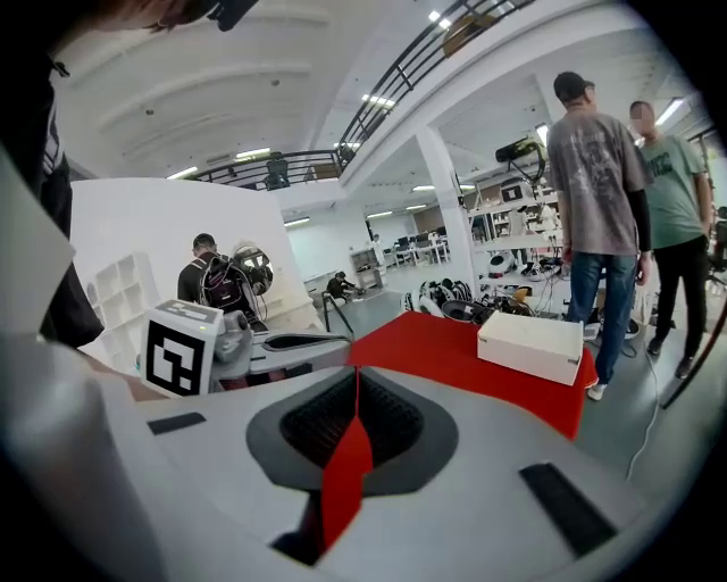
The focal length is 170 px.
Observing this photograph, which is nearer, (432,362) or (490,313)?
(432,362)

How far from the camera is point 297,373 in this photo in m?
0.143

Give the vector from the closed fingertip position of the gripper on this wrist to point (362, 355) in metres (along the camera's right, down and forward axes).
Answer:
(0.011, 0.197, 0.487)

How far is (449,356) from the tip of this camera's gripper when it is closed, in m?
0.455

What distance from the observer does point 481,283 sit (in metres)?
1.993

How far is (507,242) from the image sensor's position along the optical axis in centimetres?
158.9

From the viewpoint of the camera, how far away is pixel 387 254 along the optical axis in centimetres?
564.5

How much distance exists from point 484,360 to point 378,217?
560.7 cm

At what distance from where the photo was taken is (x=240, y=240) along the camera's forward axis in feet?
5.247

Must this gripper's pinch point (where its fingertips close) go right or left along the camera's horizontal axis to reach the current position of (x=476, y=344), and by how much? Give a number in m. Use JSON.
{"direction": "right", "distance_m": 0.350}

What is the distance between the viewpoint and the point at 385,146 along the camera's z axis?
7.291 ft

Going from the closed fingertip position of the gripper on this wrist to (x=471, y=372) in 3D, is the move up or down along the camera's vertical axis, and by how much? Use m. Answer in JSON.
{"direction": "down", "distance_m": 0.163}

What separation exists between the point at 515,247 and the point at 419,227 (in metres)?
4.835

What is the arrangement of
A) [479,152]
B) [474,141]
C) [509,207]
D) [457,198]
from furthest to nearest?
[479,152] → [474,141] → [457,198] → [509,207]

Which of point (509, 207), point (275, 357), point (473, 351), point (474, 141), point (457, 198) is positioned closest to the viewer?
point (275, 357)

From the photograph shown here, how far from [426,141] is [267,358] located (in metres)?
2.570

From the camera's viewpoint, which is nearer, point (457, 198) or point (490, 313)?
point (490, 313)

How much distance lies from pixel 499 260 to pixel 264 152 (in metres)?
7.407

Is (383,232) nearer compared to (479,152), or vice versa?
(479,152)

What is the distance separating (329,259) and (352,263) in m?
0.682

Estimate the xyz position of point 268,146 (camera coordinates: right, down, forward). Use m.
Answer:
(-3.330, -5.013, 4.688)

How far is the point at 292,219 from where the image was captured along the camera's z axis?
174.89 inches

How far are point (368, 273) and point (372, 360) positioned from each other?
15.505 ft

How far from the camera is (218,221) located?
1.444m

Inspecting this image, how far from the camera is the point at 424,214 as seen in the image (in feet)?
19.655

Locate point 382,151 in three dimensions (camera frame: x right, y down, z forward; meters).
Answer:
(0.329, -2.148, 2.330)

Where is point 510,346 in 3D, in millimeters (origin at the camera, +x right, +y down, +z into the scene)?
(334, 135, 302)
